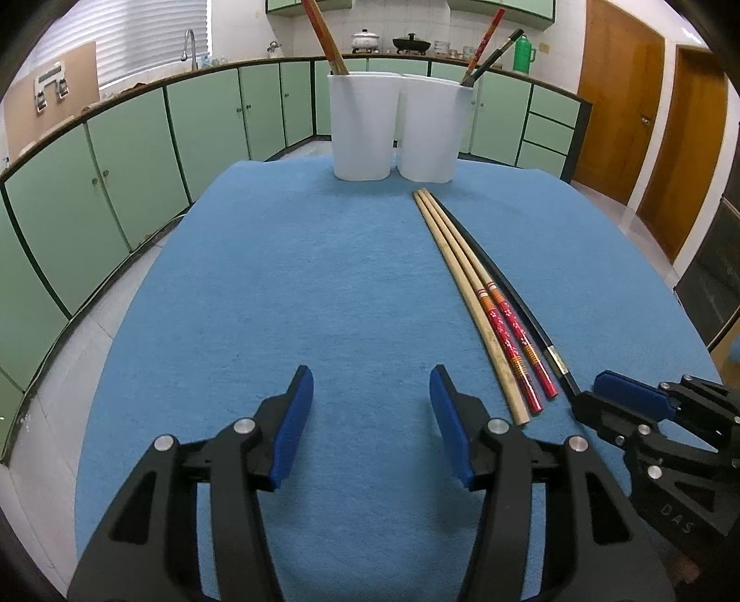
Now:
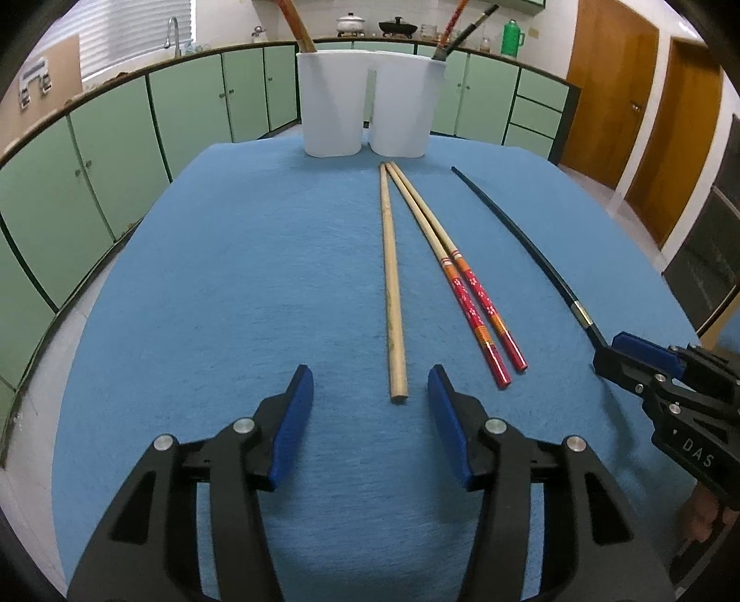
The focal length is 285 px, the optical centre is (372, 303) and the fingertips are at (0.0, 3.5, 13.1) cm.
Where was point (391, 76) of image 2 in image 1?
[421, 100]
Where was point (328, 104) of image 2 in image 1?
[358, 127]
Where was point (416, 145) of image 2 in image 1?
[444, 170]
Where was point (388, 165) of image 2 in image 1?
[420, 191]
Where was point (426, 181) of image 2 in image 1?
[458, 208]
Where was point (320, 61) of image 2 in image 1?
[352, 84]
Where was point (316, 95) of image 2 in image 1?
[347, 117]
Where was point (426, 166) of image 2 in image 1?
[456, 192]
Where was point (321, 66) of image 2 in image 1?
[353, 89]
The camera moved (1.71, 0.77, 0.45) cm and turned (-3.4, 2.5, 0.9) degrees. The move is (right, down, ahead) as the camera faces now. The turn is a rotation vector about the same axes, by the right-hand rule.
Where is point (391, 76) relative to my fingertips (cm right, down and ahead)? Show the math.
In image 1: (421, 100)
Lens distortion: too large to triangulate
Depth: about 21.1 cm
Right of the camera: about 1.9 cm
Down from the camera: about -22.0 cm
Offset = (right, down, depth) - fingertips = (1.9, -22.0, 21.1) - (0.0, 3.5, 13.1) = (1.9, -25.5, 8.0) cm
Would the fingertips close on that exact spot? no
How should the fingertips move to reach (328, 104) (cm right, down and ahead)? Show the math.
In image 1: (358, 127)
Lens distortion: too large to triangulate
Depth: about 22.8 cm
Right of the camera: about -4.3 cm
Down from the camera: about -19.5 cm
Offset = (right, down, depth) - fingertips = (-4.3, -19.5, 22.8) - (0.0, 3.5, 13.1) = (-4.3, -23.0, 9.7) cm
Would the fingertips close on that exact spot? no
